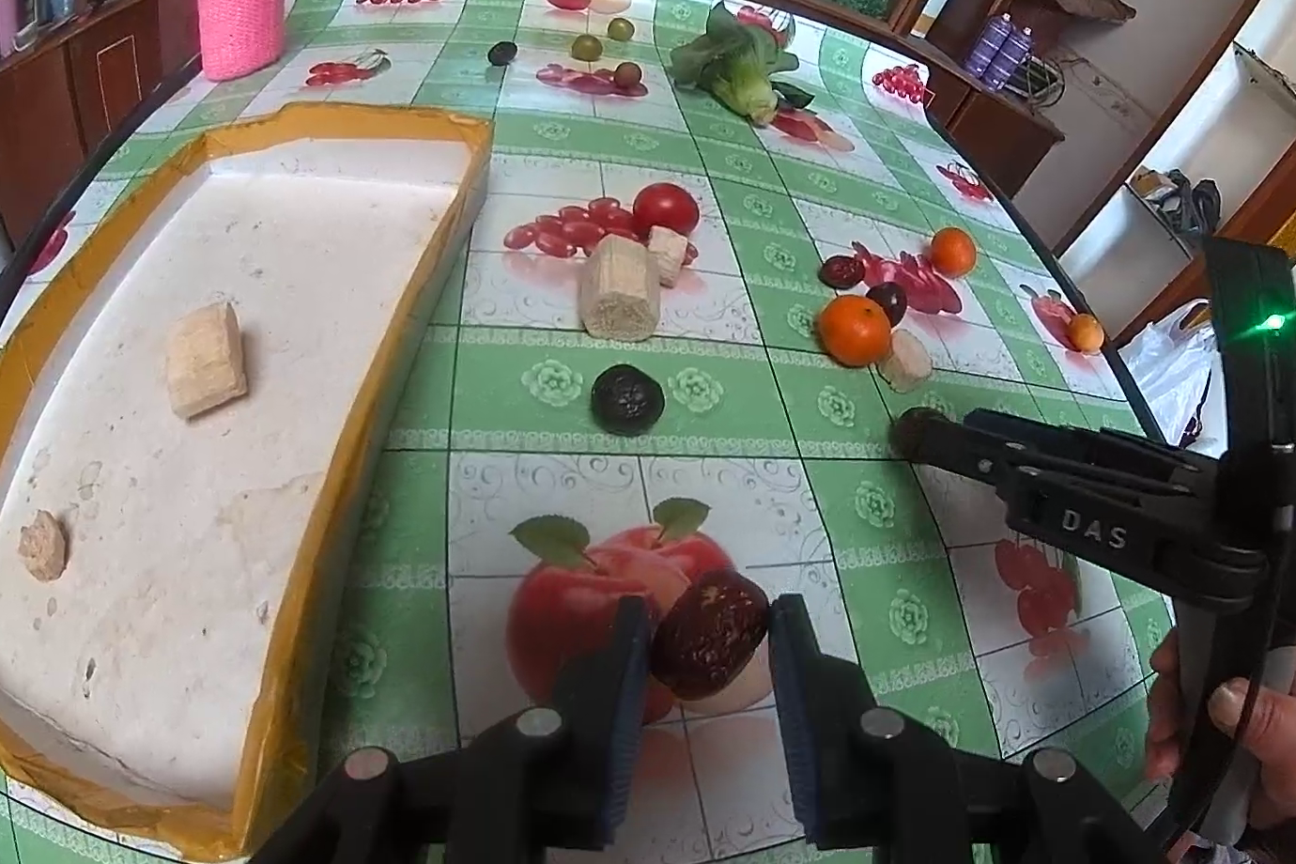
Please estimate the real-world length of the dark red speckled fruit, taking its longest visible dimension.
A) 2.9 cm
B) 4.1 cm
C) 5.8 cm
A
width of the dark red speckled fruit?
A) 2.1 cm
B) 18.6 cm
C) 8.9 cm
D) 4.3 cm
A
What's the distance to the dark red speckled fruit from the camera position?
A) 5.4 cm
B) 2.6 cm
C) 11.5 cm
C
